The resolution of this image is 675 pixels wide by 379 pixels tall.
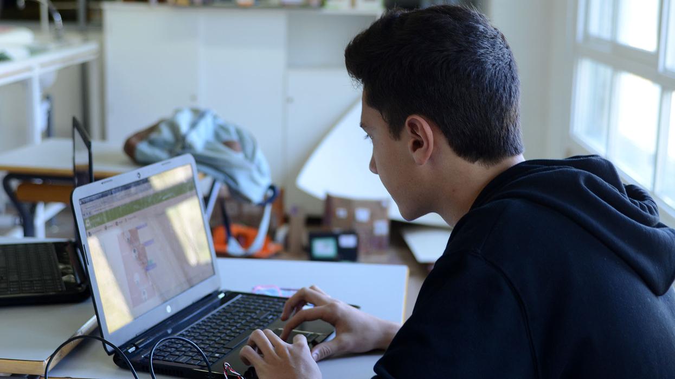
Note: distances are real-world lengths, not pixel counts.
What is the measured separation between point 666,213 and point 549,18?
199 centimetres

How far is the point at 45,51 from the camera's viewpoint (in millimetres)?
4023

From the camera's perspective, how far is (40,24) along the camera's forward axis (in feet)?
16.9

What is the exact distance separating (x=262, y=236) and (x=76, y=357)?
8.00 ft

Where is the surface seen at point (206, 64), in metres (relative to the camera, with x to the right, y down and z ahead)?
(-0.81, -0.78, 4.64)

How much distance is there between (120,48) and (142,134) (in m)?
1.68

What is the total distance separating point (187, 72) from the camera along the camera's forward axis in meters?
4.62

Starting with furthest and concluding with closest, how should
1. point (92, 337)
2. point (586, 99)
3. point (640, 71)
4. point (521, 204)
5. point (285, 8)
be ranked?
point (285, 8) → point (586, 99) → point (640, 71) → point (92, 337) → point (521, 204)

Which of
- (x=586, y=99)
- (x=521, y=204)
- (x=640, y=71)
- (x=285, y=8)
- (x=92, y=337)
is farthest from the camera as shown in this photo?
(x=285, y=8)

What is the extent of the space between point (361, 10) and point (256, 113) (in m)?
0.91

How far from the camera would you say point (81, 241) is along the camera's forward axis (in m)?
1.15

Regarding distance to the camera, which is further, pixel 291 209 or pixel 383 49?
pixel 291 209

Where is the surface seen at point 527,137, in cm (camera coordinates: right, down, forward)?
(112, -30, 438)

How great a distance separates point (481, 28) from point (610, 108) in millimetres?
2446

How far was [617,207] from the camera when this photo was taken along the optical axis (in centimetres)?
96

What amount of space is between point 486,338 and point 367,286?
762 mm

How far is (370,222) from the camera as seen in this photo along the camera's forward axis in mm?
4094

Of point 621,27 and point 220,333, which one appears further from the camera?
point 621,27

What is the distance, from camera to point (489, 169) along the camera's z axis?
3.55 ft

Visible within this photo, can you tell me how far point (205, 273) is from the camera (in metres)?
1.44

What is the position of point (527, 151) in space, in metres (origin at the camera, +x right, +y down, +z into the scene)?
(1.12, -0.22, 4.39)

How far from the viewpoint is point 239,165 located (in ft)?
10.8

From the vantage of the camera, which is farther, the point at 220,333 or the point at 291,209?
the point at 291,209
